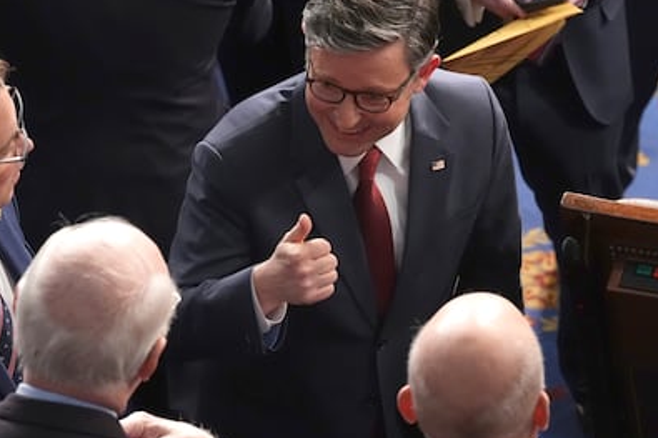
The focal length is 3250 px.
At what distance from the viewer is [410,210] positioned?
5727 mm

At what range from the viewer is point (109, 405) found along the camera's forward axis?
170 inches

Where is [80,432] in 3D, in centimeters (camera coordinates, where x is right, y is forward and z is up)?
(-32, 423, -28)

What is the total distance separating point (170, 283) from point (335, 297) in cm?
121

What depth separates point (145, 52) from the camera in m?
6.58

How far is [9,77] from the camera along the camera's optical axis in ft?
22.1

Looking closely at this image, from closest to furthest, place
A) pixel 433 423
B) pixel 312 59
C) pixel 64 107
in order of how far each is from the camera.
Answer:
pixel 433 423
pixel 312 59
pixel 64 107

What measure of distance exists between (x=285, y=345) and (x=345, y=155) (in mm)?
400

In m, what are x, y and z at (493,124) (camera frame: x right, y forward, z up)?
(0.30, 5.95, 0.17)

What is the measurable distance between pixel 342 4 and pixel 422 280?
0.64 meters

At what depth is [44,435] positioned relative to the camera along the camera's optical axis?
422 centimetres

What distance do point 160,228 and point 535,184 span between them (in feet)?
4.72

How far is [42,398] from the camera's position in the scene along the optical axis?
14.0ft

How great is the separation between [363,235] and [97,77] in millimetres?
1091

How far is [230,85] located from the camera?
9.27 m

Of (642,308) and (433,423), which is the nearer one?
(433,423)

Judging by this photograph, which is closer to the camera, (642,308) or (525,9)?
(642,308)

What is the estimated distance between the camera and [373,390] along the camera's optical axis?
5.86 m

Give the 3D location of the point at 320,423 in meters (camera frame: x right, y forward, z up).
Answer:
(-0.02, 5.91, -0.37)

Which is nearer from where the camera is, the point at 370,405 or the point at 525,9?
the point at 370,405

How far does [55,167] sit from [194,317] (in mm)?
1371

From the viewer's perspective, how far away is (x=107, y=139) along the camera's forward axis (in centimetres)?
681

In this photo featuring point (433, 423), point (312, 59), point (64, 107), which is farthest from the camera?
point (64, 107)
